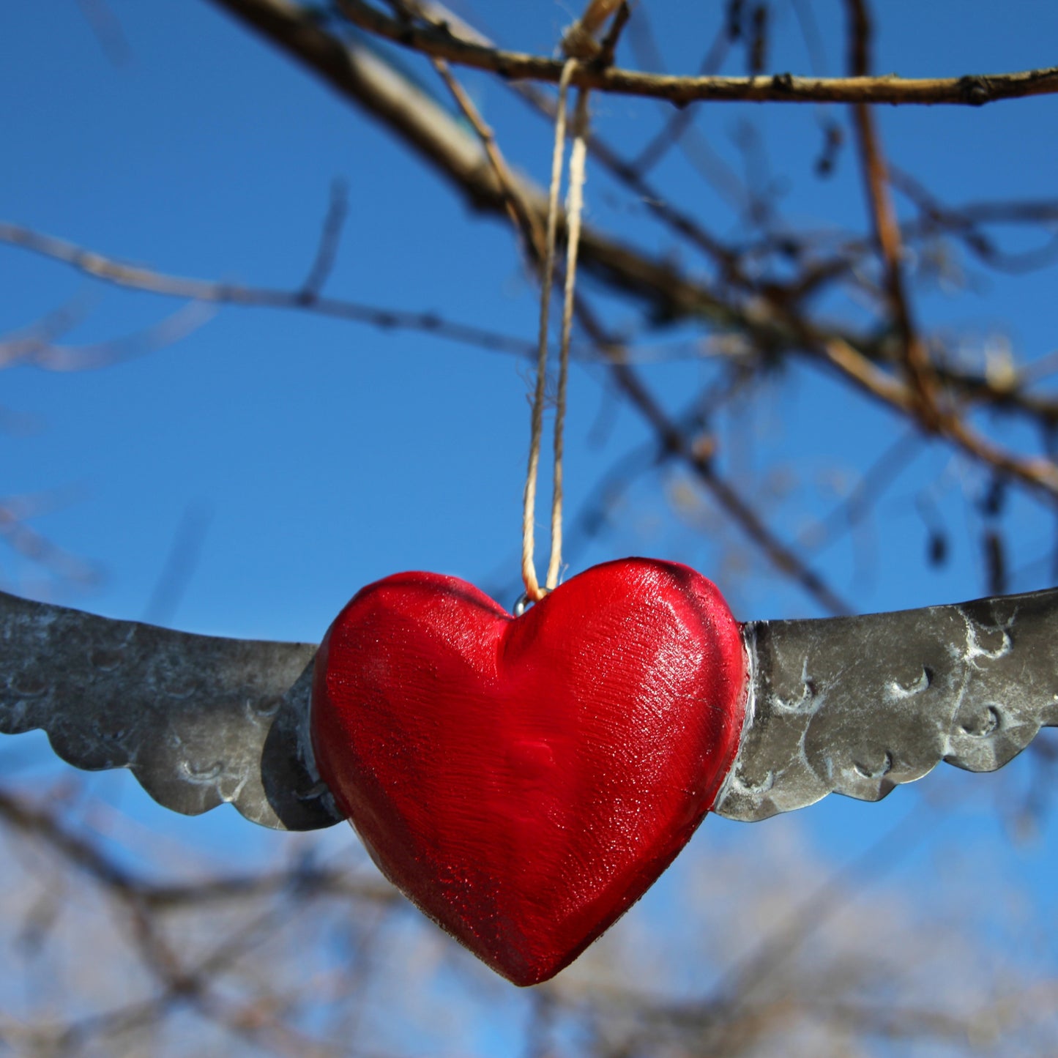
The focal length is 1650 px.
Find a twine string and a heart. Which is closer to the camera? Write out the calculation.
Twine string: at (539, 389), depth ≈ 32.1 cm
Heart: at (530, 746), depth ≈ 28.5 cm
Compare the depths: 28.5 < 32.1
Closer: heart
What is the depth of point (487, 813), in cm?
28.5
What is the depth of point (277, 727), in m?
0.31
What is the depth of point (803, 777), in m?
0.29
